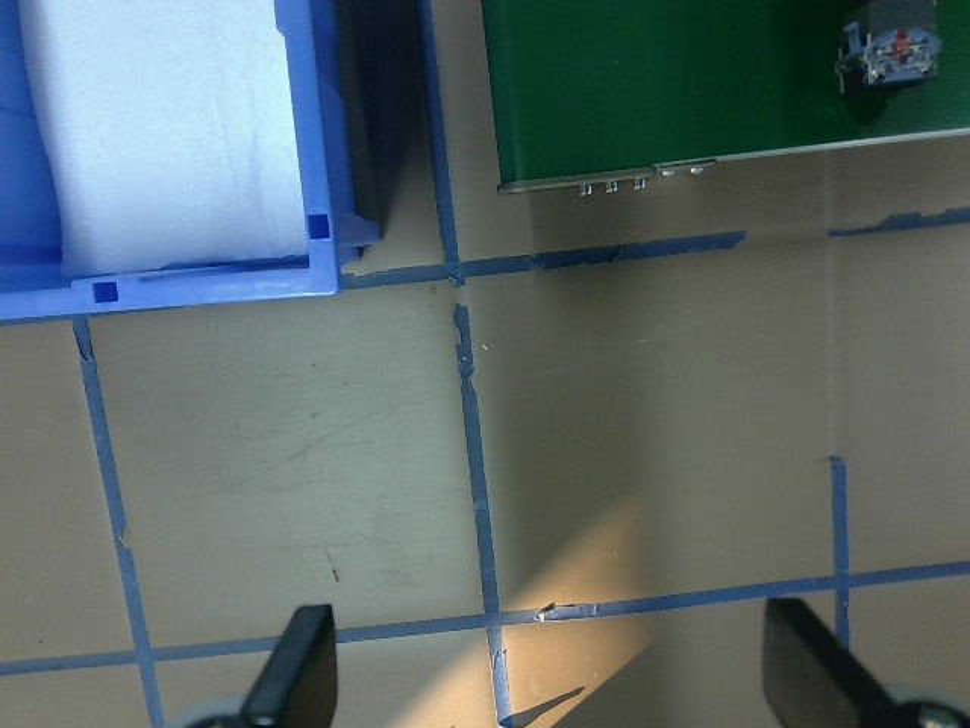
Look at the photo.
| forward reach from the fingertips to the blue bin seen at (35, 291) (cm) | 15.1 |
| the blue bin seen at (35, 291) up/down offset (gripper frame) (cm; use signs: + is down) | -7.3 |
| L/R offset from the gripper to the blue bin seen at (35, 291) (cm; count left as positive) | 21.0 |
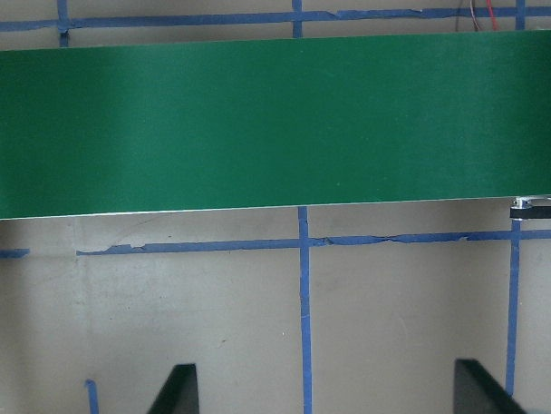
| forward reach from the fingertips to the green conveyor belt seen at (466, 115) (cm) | 24.4 |
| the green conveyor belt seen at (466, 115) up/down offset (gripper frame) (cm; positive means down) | -12.6 |
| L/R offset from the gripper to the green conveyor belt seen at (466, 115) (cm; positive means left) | -14.8 |
